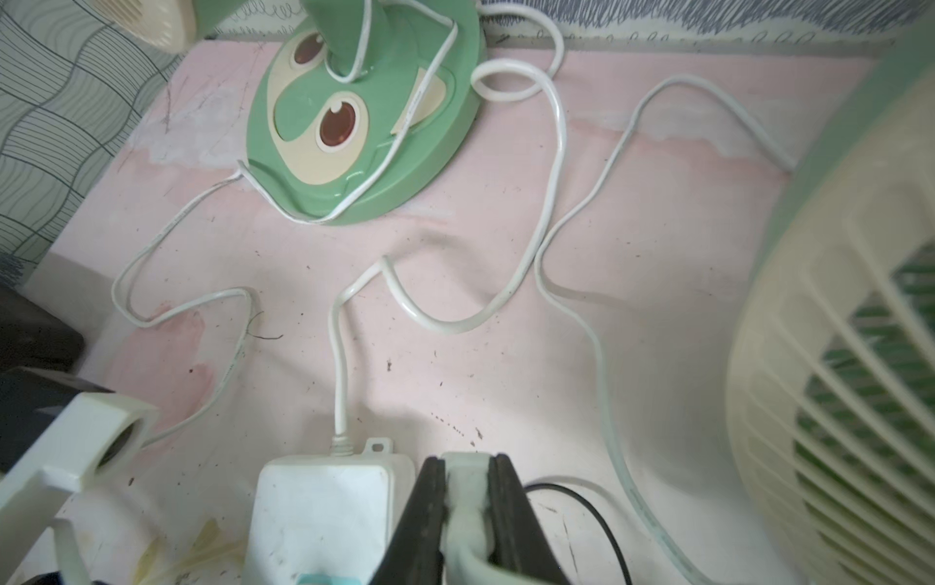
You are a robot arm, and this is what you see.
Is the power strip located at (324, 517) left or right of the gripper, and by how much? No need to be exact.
My estimate is 7 cm to the left.

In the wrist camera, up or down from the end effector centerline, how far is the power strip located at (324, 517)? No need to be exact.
Estimate: 7 cm down.

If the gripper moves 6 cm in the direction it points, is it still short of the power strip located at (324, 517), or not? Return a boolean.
False

